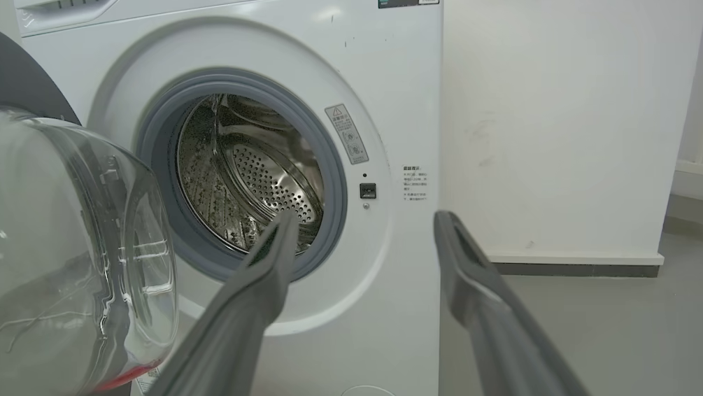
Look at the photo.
more distant of the machine at (397,345) / the wall at (571,92)	The wall.
more distant of the surface at (19,232) / the surface at (642,263)	The surface at (642,263).
more distant of the surface at (99,231) / the surface at (656,373)	The surface at (656,373).
more distant of the surface at (31,138) / the surface at (211,29)	The surface at (211,29).
depth of the surface at (647,287)	37.6 in.
direct distance the machine at (397,345)–the wall at (571,92)	31.5 in.
